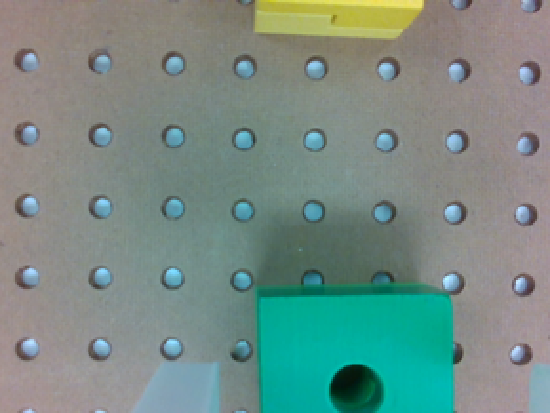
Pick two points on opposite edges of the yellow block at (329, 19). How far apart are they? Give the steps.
True span ~ 5.0 cm
Endpoints: (255, 19), (413, 19)
Span in pixels = 413 - 255 = 158 px
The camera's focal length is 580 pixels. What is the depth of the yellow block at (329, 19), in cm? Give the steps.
Distance from the camera = focal length * true span / span in pixels = 580 * 5.0 / 158 = 18.4 cm
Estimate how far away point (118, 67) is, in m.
0.20
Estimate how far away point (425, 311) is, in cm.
18.0
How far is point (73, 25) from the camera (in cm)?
20.5
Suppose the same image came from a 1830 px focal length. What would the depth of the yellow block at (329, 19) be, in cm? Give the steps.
Distance from the camera = focal length * true span / span in pixels = 1830 * 5.0 / 158 = 57.9 cm
